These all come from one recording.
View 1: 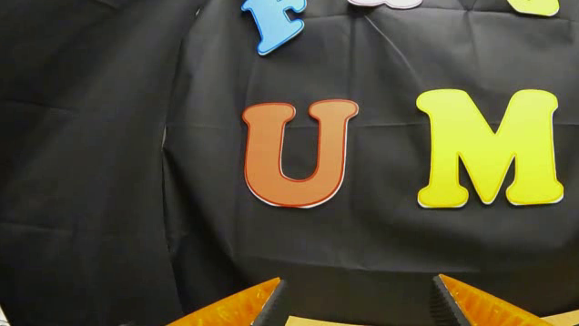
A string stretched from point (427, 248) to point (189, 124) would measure 0.702 m.
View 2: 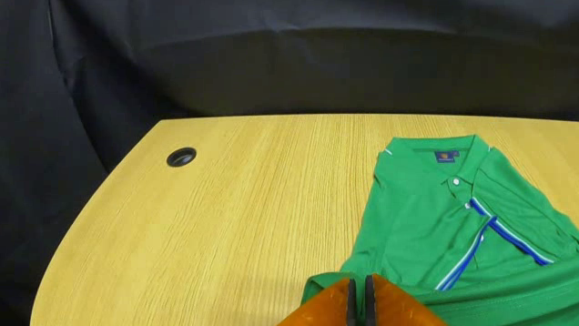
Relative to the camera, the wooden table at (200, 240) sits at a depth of 0.314 m.
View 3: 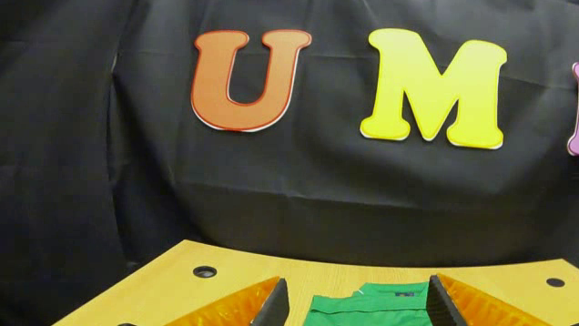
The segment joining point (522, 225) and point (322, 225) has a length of 0.487 m.
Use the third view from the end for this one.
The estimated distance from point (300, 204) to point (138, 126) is 0.519 m.
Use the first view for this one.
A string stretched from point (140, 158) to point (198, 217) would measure 0.246 m.
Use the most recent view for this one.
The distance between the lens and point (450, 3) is 0.569 m.
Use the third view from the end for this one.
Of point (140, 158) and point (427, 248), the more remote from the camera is point (140, 158).
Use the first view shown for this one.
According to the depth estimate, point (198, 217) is 0.750 m from the camera.
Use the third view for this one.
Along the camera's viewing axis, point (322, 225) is 0.649 m out.
